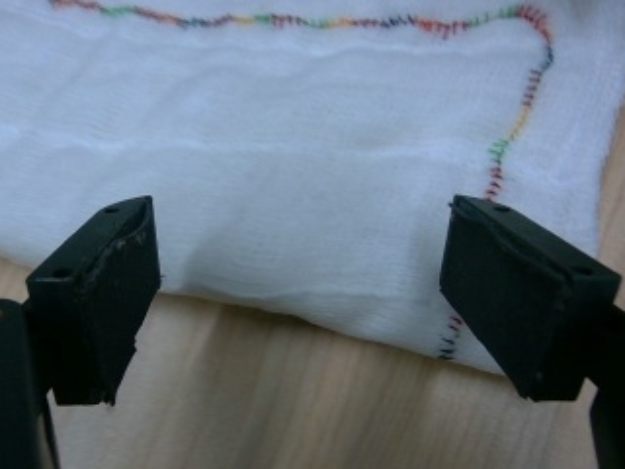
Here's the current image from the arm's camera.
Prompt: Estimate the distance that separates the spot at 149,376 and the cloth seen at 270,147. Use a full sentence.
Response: The straight-line distance between the spot at 149,376 and the cloth seen at 270,147 is 75 mm.

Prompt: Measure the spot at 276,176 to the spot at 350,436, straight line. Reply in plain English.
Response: Straight-line distance, the spot at 276,176 to the spot at 350,436: 72 mm.

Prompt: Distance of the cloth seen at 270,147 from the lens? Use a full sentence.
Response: The cloth seen at 270,147 appears at a camera distance of 129 mm.

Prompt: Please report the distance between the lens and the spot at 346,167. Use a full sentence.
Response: The depth of the spot at 346,167 is 122 mm.

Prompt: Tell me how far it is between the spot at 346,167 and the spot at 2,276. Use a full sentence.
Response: The distance separating the spot at 346,167 and the spot at 2,276 is roughly 112 mm.

